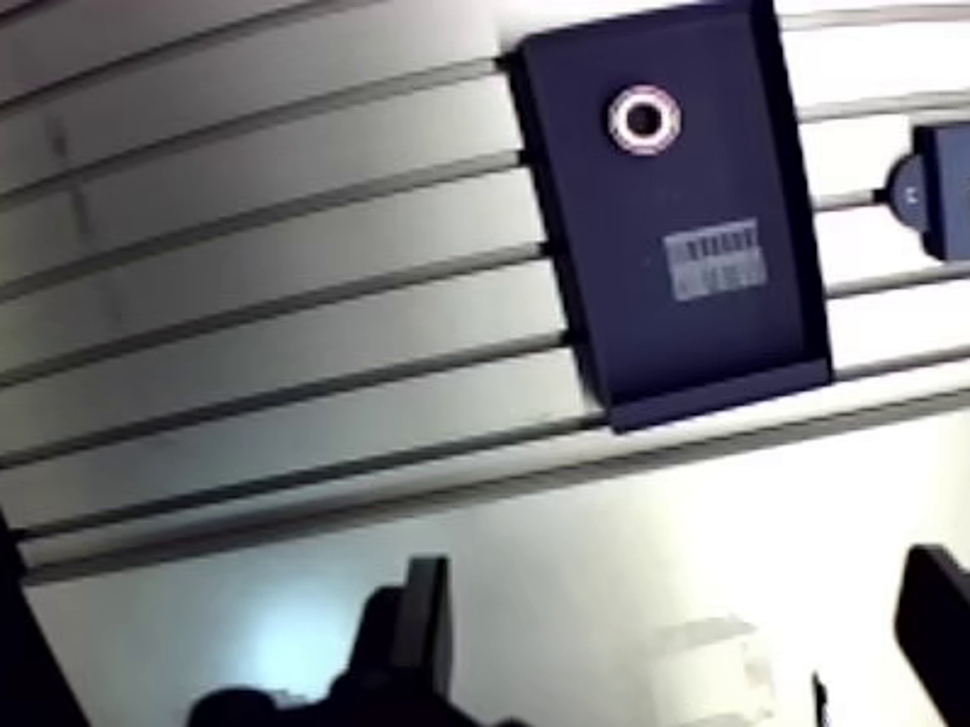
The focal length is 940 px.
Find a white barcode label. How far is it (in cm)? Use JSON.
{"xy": [715, 256], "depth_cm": 47.3}
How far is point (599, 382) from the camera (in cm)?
47.7
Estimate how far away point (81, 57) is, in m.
0.420
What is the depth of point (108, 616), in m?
0.543
